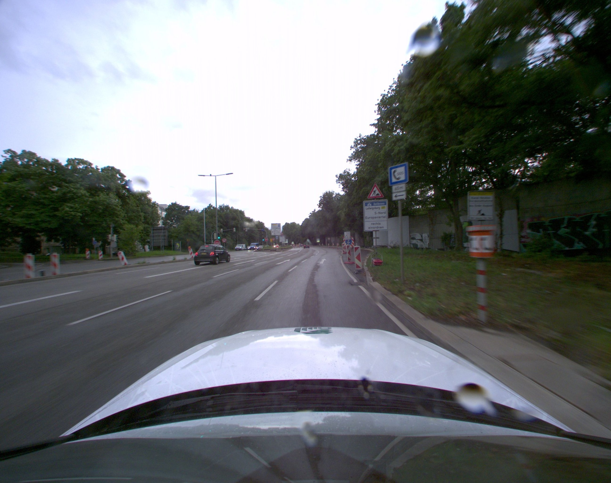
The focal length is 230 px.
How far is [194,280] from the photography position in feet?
30.4

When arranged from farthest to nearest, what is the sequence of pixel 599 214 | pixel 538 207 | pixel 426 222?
pixel 426 222, pixel 538 207, pixel 599 214

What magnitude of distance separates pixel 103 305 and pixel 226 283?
347 cm

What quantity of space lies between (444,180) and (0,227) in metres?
56.2

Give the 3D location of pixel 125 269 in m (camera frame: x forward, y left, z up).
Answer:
(13.84, 11.17, -1.77)

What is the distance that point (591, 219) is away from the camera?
11.8 meters

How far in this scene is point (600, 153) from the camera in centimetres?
722

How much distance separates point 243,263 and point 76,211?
1401 inches

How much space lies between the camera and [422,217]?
90.6 ft

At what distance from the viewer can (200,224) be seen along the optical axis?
2671 inches

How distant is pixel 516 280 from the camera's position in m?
6.50

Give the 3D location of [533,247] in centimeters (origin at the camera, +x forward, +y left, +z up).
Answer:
(1143, -1120, -35)

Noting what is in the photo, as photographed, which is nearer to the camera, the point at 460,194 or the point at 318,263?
the point at 318,263

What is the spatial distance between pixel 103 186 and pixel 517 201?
5904cm

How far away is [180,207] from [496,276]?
87.2 meters

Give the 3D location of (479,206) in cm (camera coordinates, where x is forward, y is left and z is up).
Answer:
(1235, -919, 178)

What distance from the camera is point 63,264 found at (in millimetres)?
11450

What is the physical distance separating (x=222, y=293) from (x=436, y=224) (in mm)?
22943

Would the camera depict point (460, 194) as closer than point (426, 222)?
Yes

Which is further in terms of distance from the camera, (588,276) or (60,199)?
(60,199)

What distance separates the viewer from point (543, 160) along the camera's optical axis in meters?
7.07

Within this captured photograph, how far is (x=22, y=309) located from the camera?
17.9ft

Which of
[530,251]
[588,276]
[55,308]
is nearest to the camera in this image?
[55,308]
